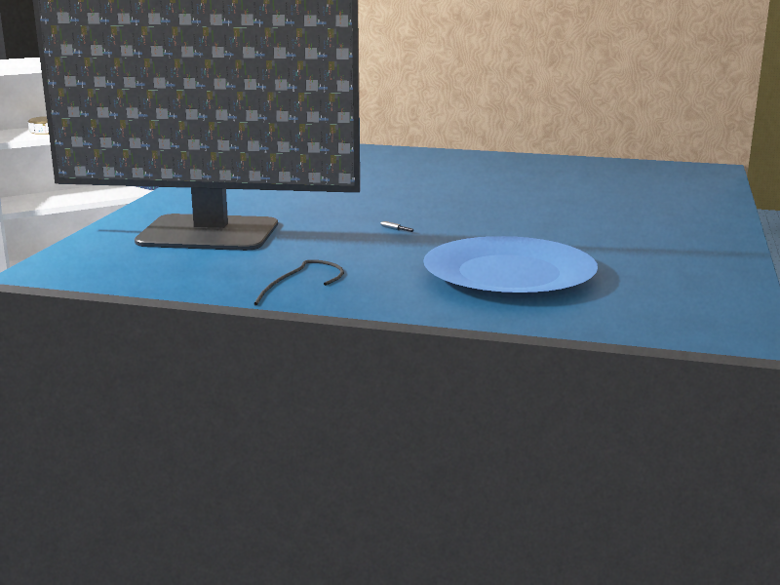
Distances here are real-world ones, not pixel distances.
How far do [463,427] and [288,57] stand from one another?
872mm

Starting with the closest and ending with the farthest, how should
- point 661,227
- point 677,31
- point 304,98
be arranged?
point 304,98 < point 661,227 < point 677,31

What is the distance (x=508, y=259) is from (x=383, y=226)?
0.275 meters

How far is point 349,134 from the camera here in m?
1.653

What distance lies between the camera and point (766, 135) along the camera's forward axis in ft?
15.297

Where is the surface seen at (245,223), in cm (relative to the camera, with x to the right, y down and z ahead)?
(-25.5, -12.1, 177.0)

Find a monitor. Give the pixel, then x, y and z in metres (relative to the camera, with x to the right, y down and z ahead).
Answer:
[203, 103], at (-0.309, -0.313, 1.663)

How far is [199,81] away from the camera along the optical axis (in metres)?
1.651

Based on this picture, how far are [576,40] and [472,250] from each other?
0.821 metres

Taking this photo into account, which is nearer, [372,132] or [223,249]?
[223,249]

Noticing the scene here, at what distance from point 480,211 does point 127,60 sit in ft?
2.242

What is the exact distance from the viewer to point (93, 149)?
1713 mm

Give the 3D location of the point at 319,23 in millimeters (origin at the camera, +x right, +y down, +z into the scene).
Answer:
(-112, -427, 1596)

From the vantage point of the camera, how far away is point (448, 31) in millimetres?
2291

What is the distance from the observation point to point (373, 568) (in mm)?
1035

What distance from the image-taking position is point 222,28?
63.63 inches

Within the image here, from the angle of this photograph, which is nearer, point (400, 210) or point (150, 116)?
point (150, 116)

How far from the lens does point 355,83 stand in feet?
5.327
